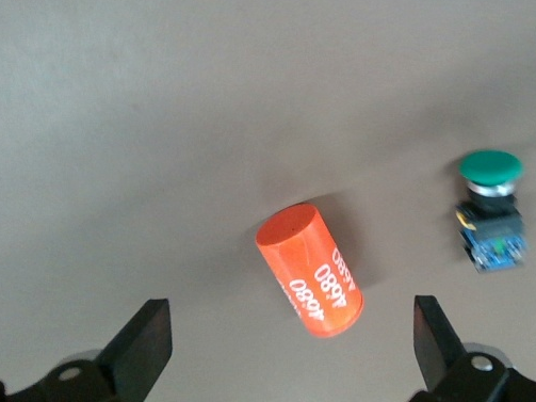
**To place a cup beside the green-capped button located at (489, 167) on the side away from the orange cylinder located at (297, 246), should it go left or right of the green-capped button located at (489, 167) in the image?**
right

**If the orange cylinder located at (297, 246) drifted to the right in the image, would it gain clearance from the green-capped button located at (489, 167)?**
no

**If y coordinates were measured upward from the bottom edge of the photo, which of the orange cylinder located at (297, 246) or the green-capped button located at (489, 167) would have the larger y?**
the green-capped button

